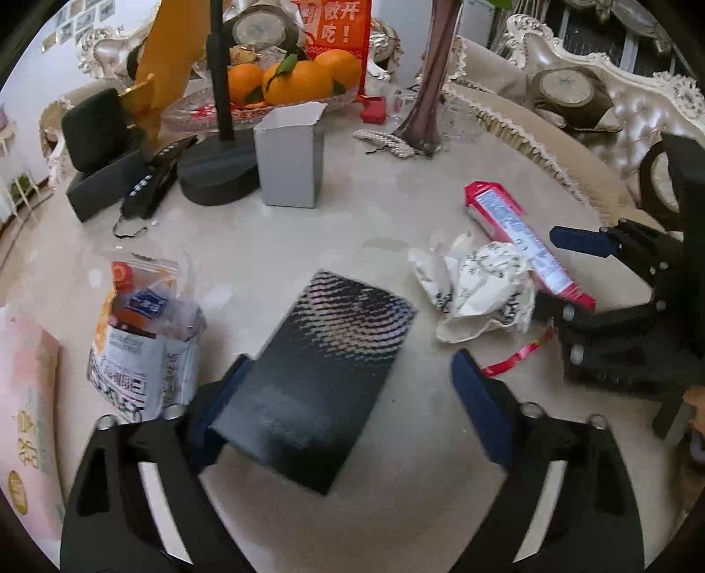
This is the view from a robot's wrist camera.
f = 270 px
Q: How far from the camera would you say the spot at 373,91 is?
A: approx. 0.464m
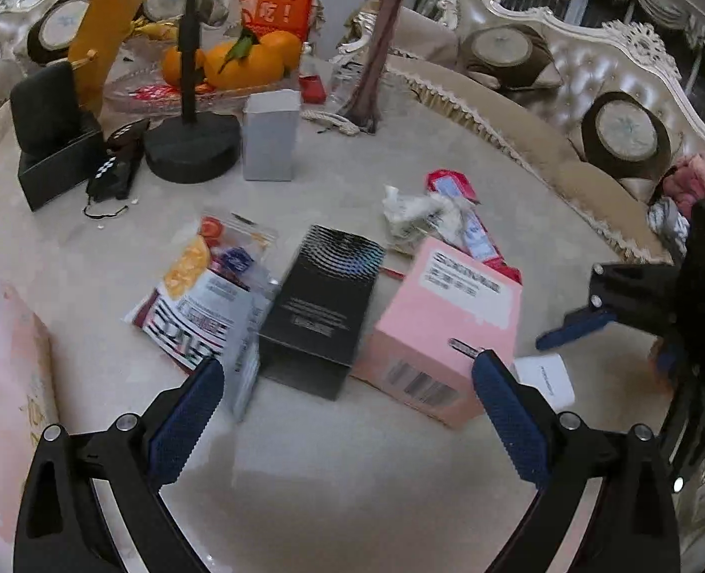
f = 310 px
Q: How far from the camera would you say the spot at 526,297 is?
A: approx. 0.226m
